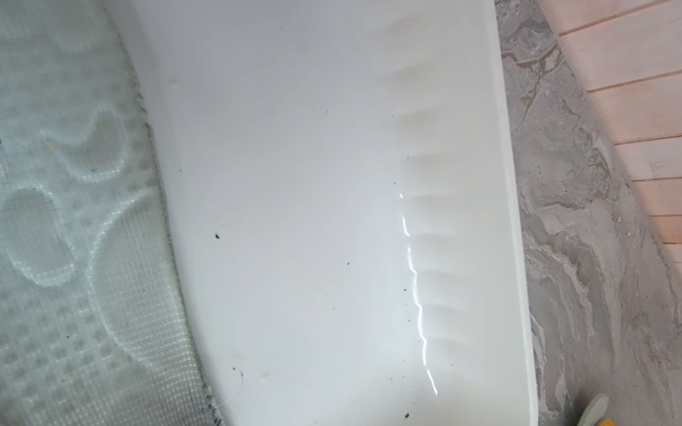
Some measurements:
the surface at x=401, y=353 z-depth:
25.8 centimetres
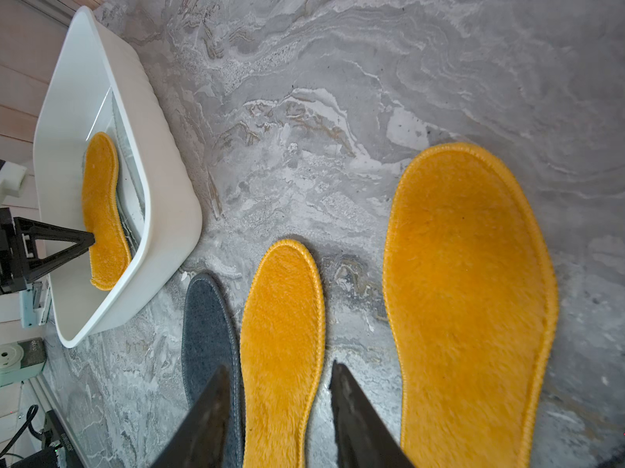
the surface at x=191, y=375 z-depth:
25.9 centimetres
